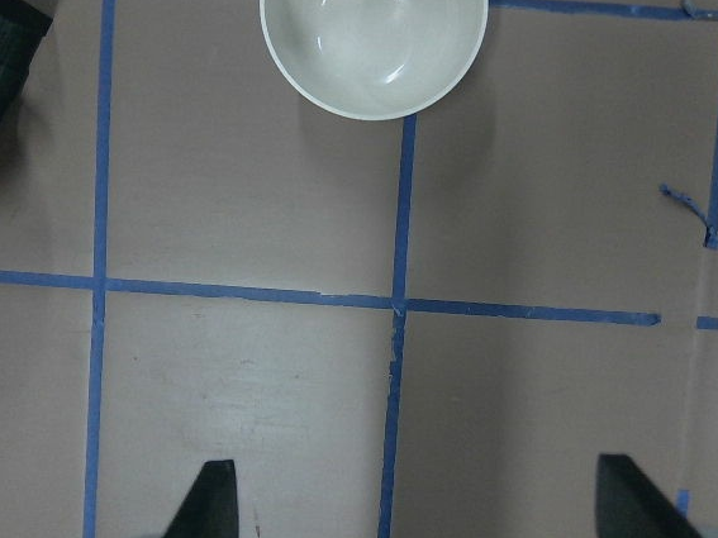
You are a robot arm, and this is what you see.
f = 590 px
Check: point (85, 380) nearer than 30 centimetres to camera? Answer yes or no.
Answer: No.
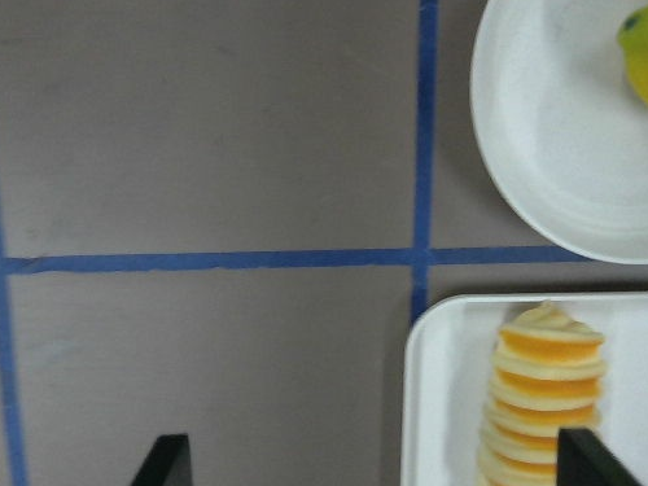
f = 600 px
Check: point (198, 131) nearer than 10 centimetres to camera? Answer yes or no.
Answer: No.
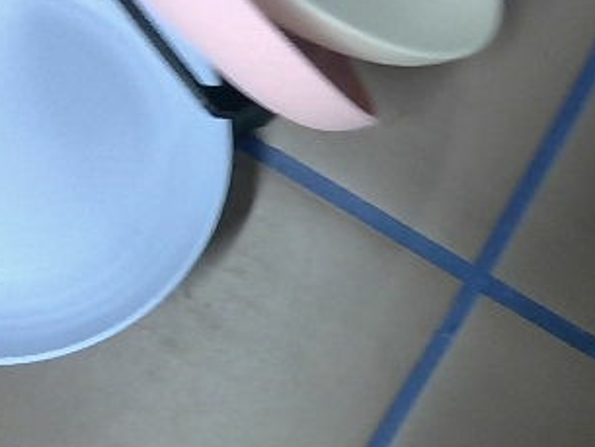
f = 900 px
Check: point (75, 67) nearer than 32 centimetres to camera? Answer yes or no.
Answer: No.
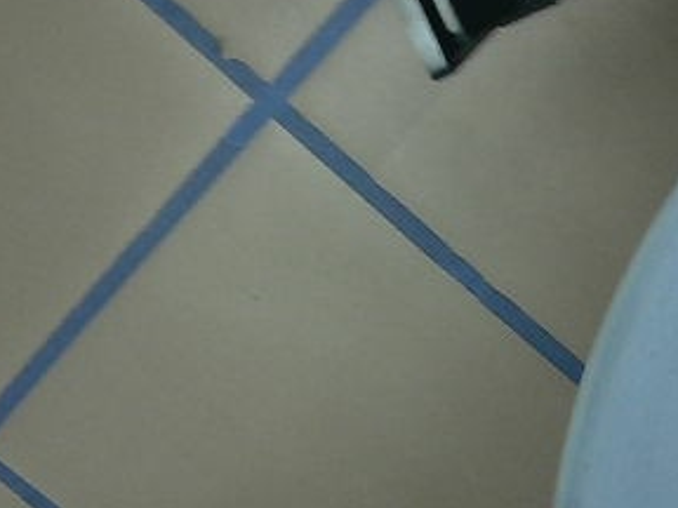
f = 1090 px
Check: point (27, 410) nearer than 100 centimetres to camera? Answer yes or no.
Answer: Yes.
